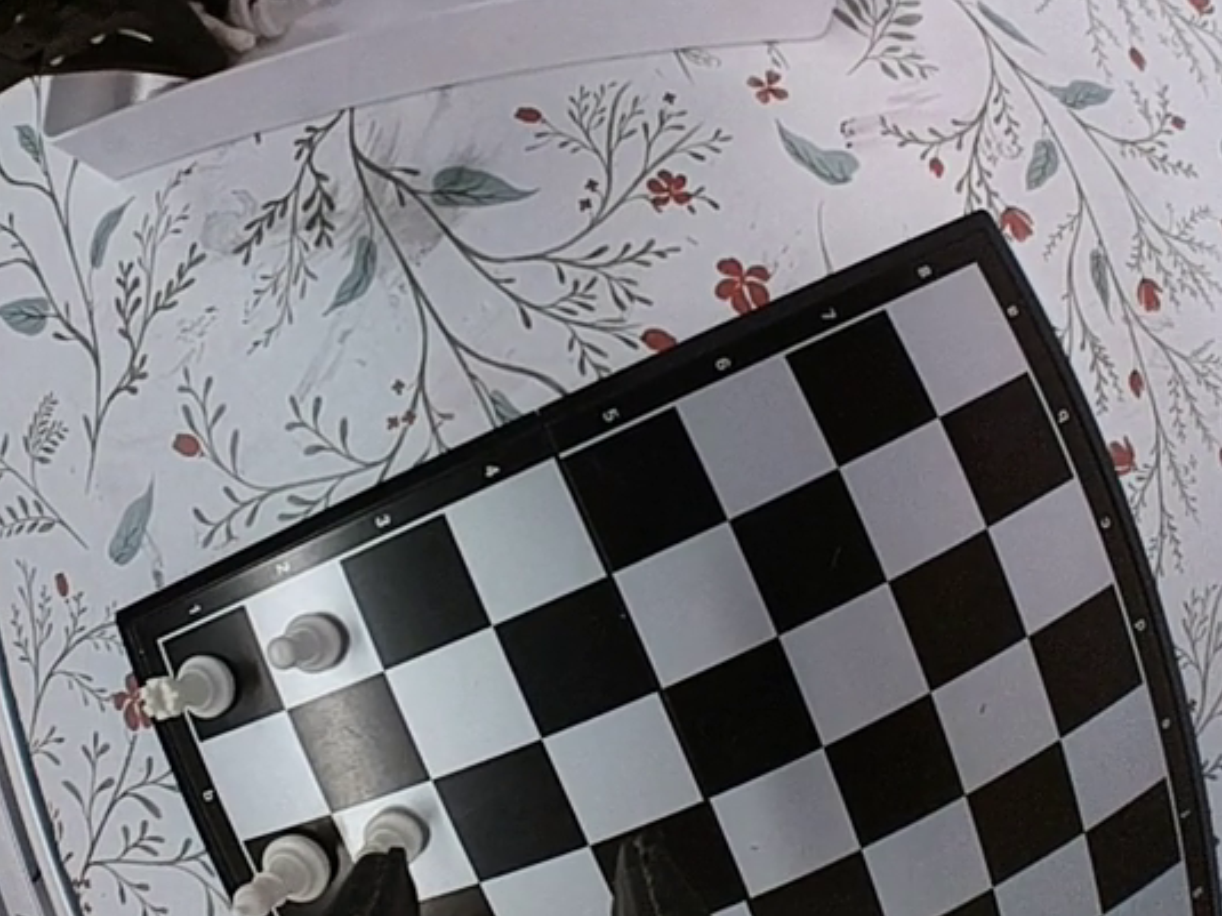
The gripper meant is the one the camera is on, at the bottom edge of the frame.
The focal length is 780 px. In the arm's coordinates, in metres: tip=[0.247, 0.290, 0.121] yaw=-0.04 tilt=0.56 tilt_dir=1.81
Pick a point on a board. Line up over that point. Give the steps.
Board: at (793, 601)
Going straight down, the gripper lands at: (573, 729)
Gap right in the picture: about 0.056 m
Gap up in the picture: about 0.030 m
Picture right, in the arm's axes = (cos(yaw), sin(yaw)) = (cos(-0.04), sin(-0.04)) = (0.999, -0.040)
Picture up, in the arm's axes = (-sin(yaw), cos(yaw)) = (0.040, 0.999)
Move = gap right * picture right + gap up * picture up = 0.056 * (0.999, -0.040) + 0.030 * (0.040, 0.999) = (0.057, 0.028) m
New position = tip + move = (0.247, 0.290) + (0.057, 0.028) = (0.304, 0.318) m
Distance to move = sqrt(0.057^2 + 0.028^2) = 0.064 m
Lined up to begin with (within 0.02 m)? 0.064 >= 0.02, so no
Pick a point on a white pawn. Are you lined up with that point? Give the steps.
White pawn: at (295, 876)
Going straight down, the gripper lands at: (573, 729)
Gap right in the picture: about -0.073 m
Gap up in the picture: about -0.043 m
Picture right, in the arm's axes = (cos(yaw), sin(yaw)) = (cos(-0.04), sin(-0.04)) = (0.999, -0.040)
Picture up, in the arm's axes = (-sin(yaw), cos(yaw)) = (0.040, 0.999)
Move = gap right * picture right + gap up * picture up = -0.073 * (0.999, -0.040) + (-0.043) * (0.040, 0.999) = (-0.075, -0.040) m
New position = tip + move = (0.247, 0.290) + (-0.075, -0.040) = (0.172, 0.250) m
Distance to move = sqrt((-0.075)^2 + (-0.040)^2) = 0.085 m
Lined up (within 0.02 m)? 0.085 >= 0.02, so no
